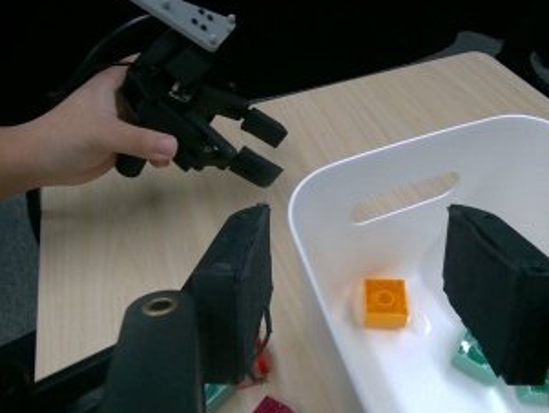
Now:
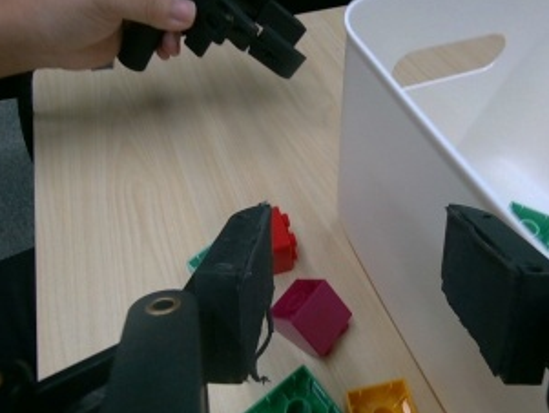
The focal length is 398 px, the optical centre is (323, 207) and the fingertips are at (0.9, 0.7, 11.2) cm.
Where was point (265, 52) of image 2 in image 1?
[243, 170]
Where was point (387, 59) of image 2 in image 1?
[342, 209]
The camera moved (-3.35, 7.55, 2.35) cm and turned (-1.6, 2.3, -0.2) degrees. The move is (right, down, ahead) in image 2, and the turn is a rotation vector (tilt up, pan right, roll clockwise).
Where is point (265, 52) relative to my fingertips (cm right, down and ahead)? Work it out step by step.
In image 1: (243, 170)
Lens distortion: small
With the camera's turn undone = (243, 170) rotated by (1.6, -2.3, 0.2) degrees = (226, 158)
Parallax in y = 158 − 52 = 106 px
Pixels from centre = 158 − 207 = -49 px
Depth = (focal length × move down − pixels from centre × move ahead) ÷ parallax = (398 × 7.55 − (-49) × 2.35) ÷ 106 = (3004.9 − (-115.15)) ÷ 106 = 3120.05 ÷ 106 = 29.4 cm
Right of the camera = (x − centre x) × depth ÷ focal length = (265 − 323) × 29.4 ÷ 398 = -4.3 cm
Down from the camera = (y − centre y) × depth ÷ focal length = (52 − 207) × 29.4 ÷ 398 = -11.4 cm
From the fingertips = (right, down, depth) − fingertips = (-4.3, -11.4, 29.4) − (0.9, 0.7, 11.2) = (-5.2, -12.1, 18.2) cm
Between the fingers? no
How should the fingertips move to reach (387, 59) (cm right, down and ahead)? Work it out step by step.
In image 1: (342, 209)
Lens distortion: small
With the camera's turn undone = (342, 209) rotated by (1.6, -2.3, 0.2) degrees = (326, 198)
Parallax in y = 198 − 59 = 139 px
Pixels from centre = 198 − 207 = -9 px
Depth = (focal length × move down − pixels from centre × move ahead) ÷ parallax = (398 × 7.55 − (-9) × 2.35) ÷ 139 = (3004.9 − (-21.15)) ÷ 139 = 3026.05 ÷ 139 = 21.8 cm
Right of the camera = (x − centre x) × depth ÷ focal length = (387 − 323) × 21.8 ÷ 398 = 3.5 cm
Down from the camera = (y − centre y) × depth ÷ focal length = (59 − 207) × 21.8 ÷ 398 = -8.1 cm
From the fingertips = (right, down, depth) − fingertips = (3.5, -8.1, 21.8) − (0.9, 0.7, 11.2) = (2.6, -8.8, 10.6) cm
Between the fingers? no
